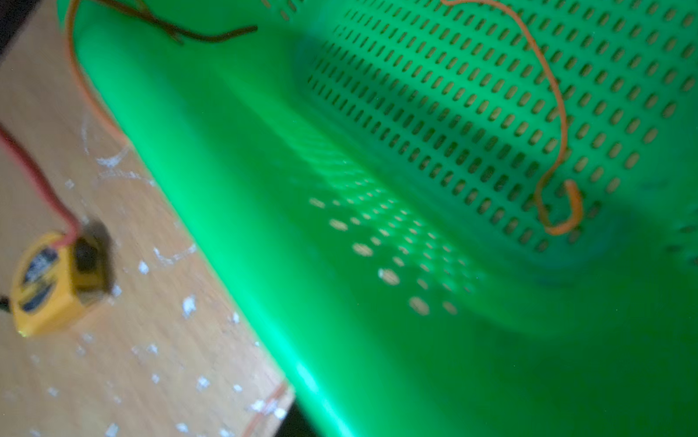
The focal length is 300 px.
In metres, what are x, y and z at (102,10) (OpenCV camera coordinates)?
(-0.078, -0.062, 0.096)

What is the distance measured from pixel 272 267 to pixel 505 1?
0.166 meters

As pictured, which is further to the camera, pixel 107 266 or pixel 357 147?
pixel 107 266

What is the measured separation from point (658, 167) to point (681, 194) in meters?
0.012

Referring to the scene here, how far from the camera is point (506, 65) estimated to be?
0.129m

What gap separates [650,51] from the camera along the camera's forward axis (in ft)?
0.349

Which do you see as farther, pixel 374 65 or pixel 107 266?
pixel 107 266

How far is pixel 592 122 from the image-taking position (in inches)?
4.36

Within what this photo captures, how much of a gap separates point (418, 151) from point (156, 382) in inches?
7.53

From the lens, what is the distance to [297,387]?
0.043m

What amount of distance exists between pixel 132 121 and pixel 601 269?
14.6 cm

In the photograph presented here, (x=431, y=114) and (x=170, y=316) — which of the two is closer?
(x=431, y=114)

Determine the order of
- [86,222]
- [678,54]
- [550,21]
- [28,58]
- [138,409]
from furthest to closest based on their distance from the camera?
[28,58]
[86,222]
[138,409]
[550,21]
[678,54]

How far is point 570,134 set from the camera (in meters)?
0.114

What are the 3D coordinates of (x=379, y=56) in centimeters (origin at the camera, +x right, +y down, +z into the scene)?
(1.8, -8.5, 15.8)

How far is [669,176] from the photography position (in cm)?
9.8

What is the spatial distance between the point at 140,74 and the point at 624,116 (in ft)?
0.541

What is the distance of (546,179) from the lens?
0.372 ft

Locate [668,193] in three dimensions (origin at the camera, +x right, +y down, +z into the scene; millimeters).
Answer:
(115, -8, 96)

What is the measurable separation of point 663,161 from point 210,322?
0.730 feet

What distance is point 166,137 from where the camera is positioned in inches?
2.53

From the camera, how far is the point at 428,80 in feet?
0.472

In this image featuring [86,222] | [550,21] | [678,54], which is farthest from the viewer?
[86,222]
